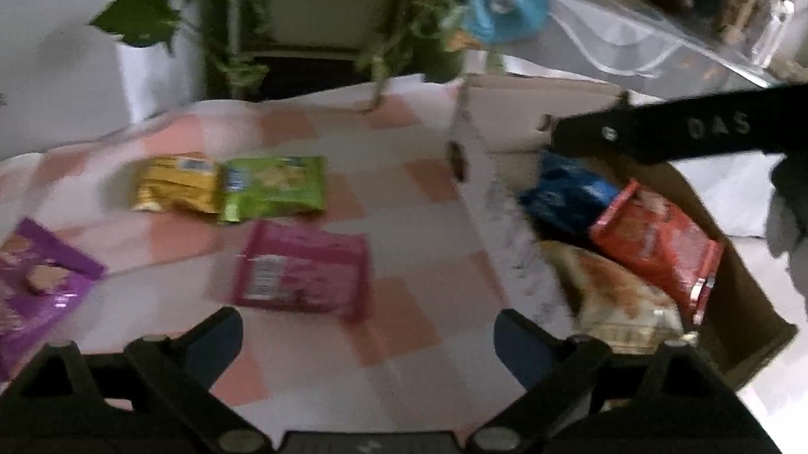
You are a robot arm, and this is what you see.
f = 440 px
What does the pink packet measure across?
8.7 centimeters
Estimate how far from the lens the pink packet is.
27.1 centimeters
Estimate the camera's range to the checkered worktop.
26.0 centimeters
